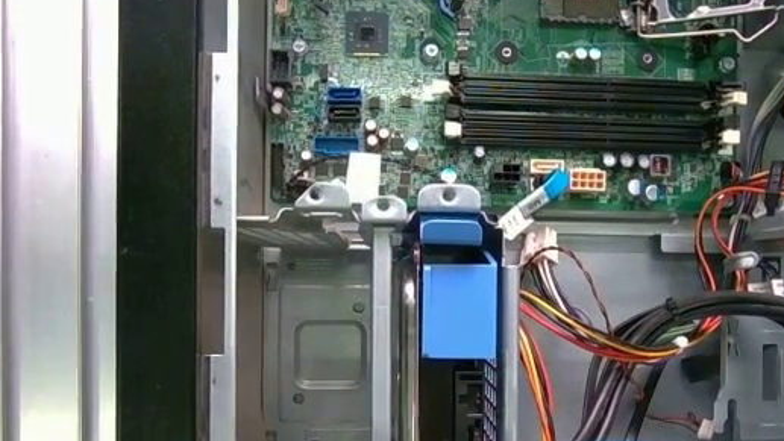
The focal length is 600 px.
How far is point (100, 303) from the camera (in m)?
0.313
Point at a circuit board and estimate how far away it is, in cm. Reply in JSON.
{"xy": [364, 20], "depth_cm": 30.3}
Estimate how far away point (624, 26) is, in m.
0.313
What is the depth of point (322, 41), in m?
0.302
